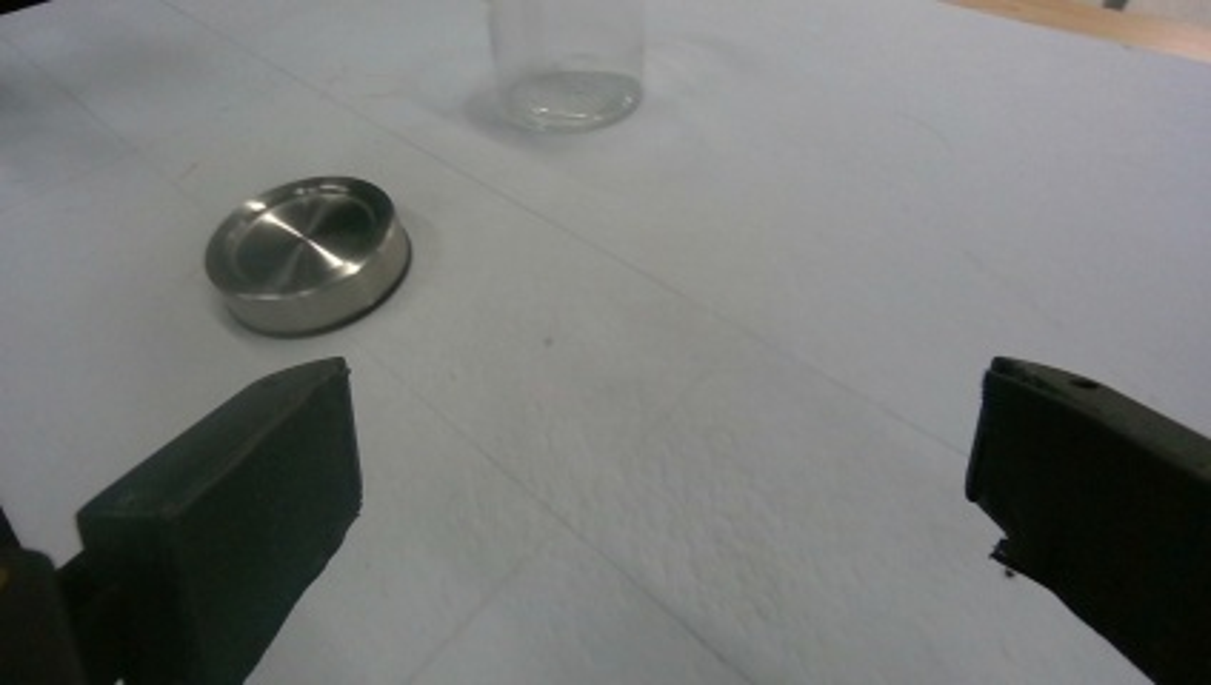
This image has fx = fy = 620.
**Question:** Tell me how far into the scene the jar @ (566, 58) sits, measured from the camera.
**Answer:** It's about 28.5 cm away.

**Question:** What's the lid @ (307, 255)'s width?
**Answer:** Close to 6.6 cm.

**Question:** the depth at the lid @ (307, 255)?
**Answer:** Maybe 22.9 cm.

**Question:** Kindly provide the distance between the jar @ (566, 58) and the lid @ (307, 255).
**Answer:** Roughly 14.6 cm.

